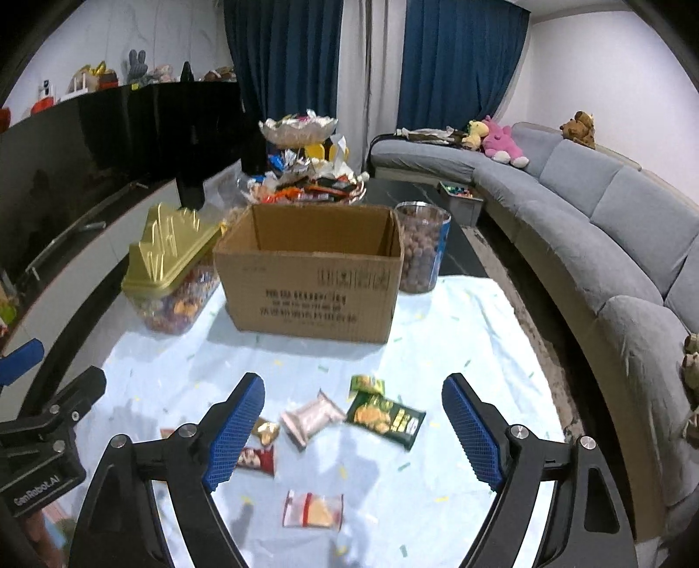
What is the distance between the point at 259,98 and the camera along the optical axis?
196.0 cm

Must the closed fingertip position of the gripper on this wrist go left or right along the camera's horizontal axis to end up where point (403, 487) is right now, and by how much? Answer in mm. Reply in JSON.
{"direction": "right", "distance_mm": 52}

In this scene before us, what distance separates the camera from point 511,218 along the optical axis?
119.1cm

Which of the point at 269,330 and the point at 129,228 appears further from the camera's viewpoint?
the point at 129,228

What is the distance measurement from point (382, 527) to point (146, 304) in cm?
44.9

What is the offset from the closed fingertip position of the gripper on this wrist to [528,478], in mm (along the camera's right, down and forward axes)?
(45, 11, -81)

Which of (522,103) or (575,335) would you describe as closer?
(575,335)

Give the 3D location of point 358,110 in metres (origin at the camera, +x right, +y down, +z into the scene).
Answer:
(0.041, -1.780, 2.066)

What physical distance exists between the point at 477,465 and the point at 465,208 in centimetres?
177.1

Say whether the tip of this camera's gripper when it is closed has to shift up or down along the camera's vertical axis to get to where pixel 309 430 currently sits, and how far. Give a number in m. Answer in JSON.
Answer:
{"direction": "down", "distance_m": 0.105}

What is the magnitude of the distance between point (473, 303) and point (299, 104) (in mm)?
2535

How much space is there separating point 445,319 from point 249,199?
0.453m

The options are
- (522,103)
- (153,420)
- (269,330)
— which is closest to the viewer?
(153,420)

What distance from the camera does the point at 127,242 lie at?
3.331 ft

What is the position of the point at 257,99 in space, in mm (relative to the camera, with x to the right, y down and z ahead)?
(-953, -1996, 1997)

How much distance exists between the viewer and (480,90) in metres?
1.795

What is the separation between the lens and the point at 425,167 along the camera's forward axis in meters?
1.687

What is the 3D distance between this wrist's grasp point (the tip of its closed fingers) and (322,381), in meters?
0.224

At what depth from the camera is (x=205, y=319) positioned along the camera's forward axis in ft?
1.346

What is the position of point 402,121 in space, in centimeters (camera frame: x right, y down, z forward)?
(47.4, -173.8, 216.3)

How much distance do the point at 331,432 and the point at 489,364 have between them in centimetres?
25.0

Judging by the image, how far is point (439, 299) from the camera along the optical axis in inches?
18.49

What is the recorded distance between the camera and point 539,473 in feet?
0.160

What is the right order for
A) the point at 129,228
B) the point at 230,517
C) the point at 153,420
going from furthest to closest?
the point at 129,228 > the point at 153,420 > the point at 230,517

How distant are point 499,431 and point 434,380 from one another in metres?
0.288

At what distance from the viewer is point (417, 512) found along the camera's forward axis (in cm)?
21.1

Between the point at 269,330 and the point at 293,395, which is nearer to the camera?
the point at 293,395
